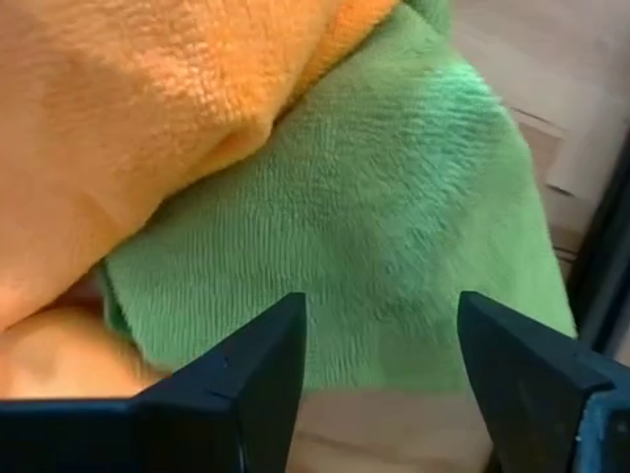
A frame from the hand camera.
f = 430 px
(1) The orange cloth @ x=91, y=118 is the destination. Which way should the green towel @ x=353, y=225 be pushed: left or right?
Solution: Left.
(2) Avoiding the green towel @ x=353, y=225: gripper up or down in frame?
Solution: Down.
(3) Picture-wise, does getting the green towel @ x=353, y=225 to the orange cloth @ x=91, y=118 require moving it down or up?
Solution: Up.
